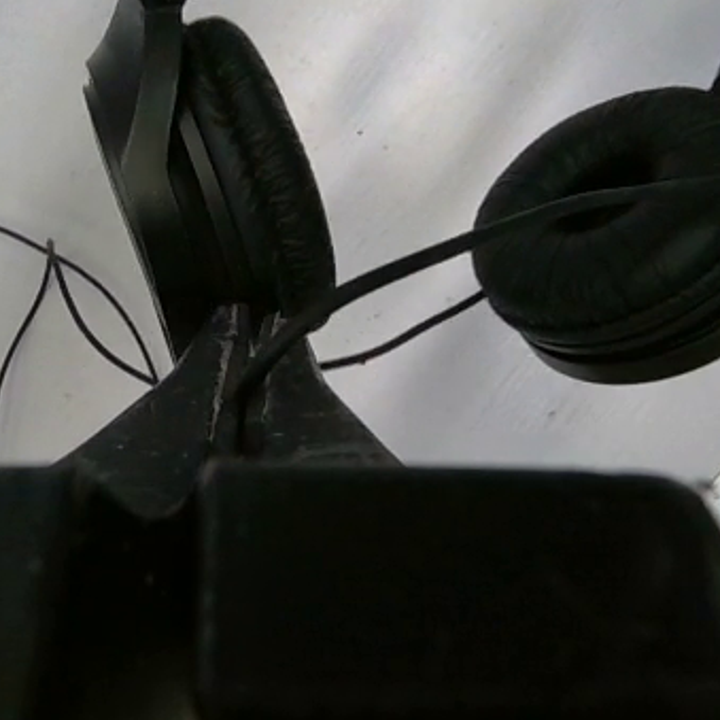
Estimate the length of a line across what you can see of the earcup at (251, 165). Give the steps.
Actual span ≈ 1.7 cm
Edges: (218, 178), (301, 146)
Apparent span = √((301 − 218)² + (178 − 146)²) = 89 px
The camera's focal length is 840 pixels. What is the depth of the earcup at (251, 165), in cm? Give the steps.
Distance from the camera = focal length × actual span / apparent span = 840 × 1.7 / 89 = 16.0 cm
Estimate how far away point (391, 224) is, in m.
0.368
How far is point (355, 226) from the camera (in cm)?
37.0
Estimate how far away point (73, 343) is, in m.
0.391
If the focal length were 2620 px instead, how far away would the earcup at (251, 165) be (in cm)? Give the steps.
Distance from the camera = focal length × actual span / apparent span = 2620 × 1.7 / 89 = 50.0 cm
